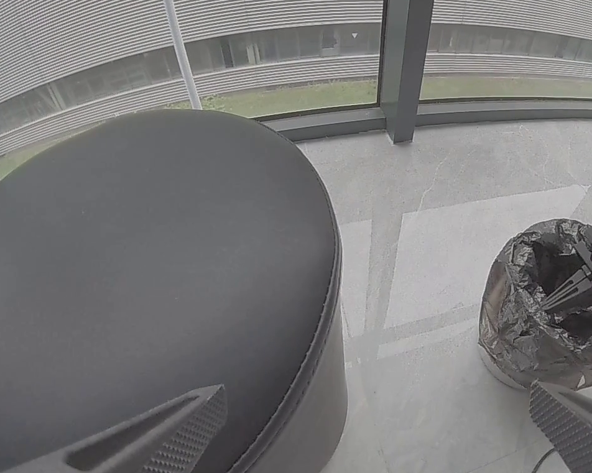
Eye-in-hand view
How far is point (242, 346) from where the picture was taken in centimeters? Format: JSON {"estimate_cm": 12.9}
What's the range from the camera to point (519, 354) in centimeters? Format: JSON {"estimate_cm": 33.3}
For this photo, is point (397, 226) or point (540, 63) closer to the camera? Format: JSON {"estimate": "point (397, 226)"}
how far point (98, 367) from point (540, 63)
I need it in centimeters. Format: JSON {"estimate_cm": 136.7}
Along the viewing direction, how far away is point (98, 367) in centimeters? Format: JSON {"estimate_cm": 12.6}
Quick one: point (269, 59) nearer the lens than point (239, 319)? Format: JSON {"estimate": false}
